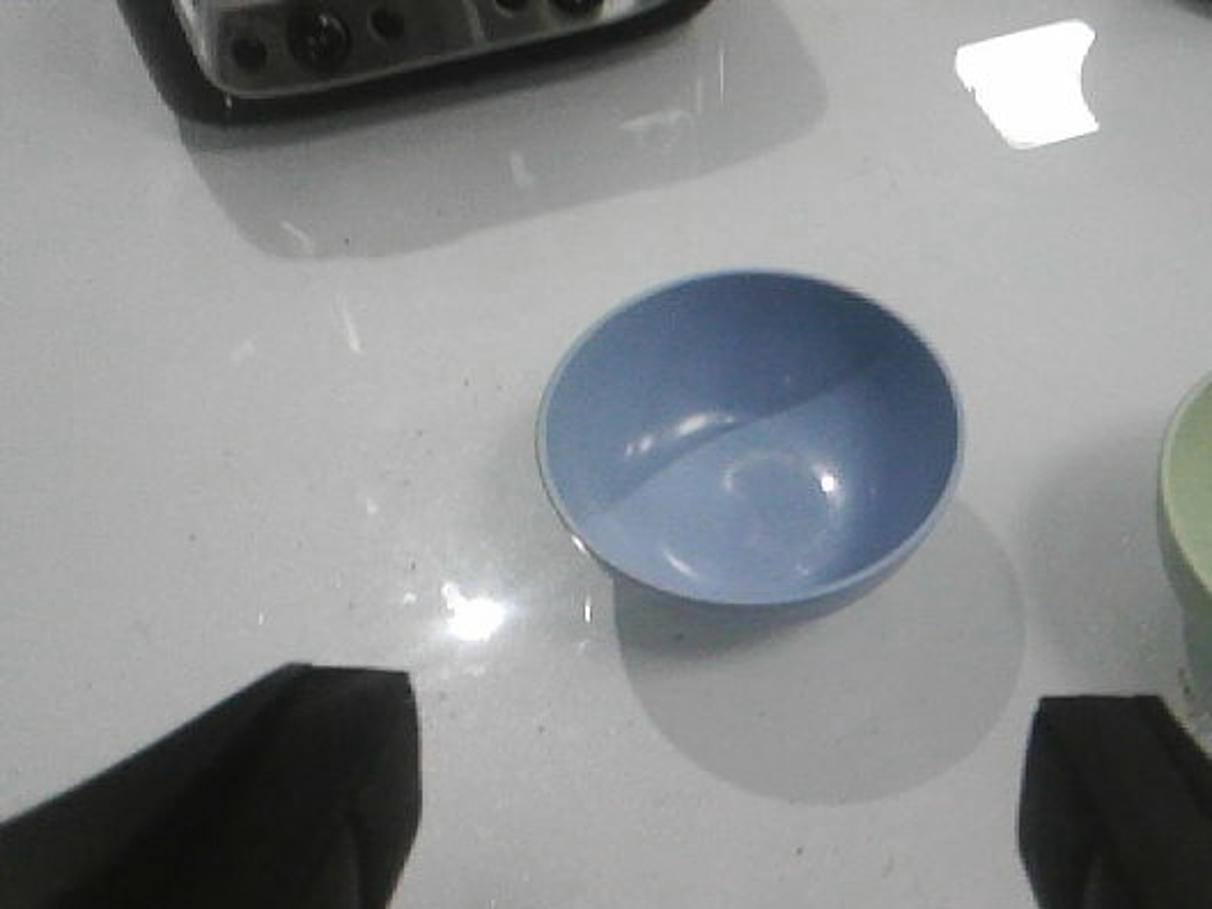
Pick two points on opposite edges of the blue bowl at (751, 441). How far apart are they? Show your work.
True size ~ 13.1 cm
Opposite edges: (538, 440), (960, 440)
Size in pixels = 960 - 538 = 422 px
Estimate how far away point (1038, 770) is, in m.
0.104
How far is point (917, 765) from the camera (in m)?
0.346
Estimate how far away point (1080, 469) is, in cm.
40.3
